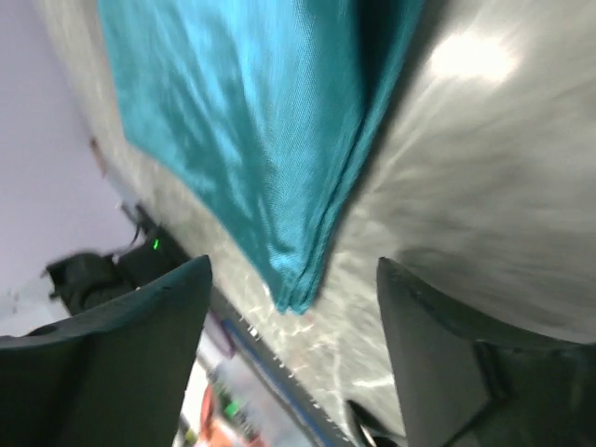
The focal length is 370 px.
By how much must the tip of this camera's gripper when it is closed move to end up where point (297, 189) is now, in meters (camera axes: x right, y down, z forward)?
(0.001, -0.034, 0.032)

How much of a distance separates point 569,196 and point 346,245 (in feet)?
0.33

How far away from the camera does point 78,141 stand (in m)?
0.65

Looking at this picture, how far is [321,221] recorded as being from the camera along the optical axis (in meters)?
0.18

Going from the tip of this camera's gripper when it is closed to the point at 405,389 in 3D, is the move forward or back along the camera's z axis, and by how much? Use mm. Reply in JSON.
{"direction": "back", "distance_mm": 42}

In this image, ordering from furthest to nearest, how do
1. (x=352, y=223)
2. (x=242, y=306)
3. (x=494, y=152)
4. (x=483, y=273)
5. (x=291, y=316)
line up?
(x=242, y=306) > (x=291, y=316) > (x=352, y=223) > (x=483, y=273) > (x=494, y=152)

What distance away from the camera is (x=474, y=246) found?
4.66 inches

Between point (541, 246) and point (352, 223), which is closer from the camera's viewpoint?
point (541, 246)

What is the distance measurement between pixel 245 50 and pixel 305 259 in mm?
109

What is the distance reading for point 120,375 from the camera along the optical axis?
3.07 inches

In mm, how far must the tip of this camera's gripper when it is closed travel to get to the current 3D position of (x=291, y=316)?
145

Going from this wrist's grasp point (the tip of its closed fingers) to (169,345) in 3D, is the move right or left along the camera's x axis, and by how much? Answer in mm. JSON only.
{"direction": "left", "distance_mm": 34}

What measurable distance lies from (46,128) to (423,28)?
0.69 meters

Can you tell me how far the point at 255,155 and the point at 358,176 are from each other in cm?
7.3

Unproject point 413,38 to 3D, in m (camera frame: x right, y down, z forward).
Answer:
(0.030, -0.051, 0.101)

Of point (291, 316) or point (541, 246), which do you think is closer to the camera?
point (541, 246)

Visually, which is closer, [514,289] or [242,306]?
[514,289]

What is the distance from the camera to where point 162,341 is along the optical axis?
0.327 feet

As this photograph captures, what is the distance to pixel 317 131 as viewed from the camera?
148 millimetres

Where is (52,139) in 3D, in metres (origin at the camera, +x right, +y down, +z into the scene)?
(-0.433, -0.141, 0.620)

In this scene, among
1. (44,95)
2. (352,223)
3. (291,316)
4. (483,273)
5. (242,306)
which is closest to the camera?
(483,273)

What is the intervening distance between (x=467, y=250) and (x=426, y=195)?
0.02m

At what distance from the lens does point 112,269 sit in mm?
482

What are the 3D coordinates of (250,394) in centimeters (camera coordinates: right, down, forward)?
(-9.4, 29.3, 61.8)

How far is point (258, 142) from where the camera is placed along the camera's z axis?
18.9 cm

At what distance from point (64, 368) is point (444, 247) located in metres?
0.11

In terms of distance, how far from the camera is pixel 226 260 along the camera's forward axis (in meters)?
0.35
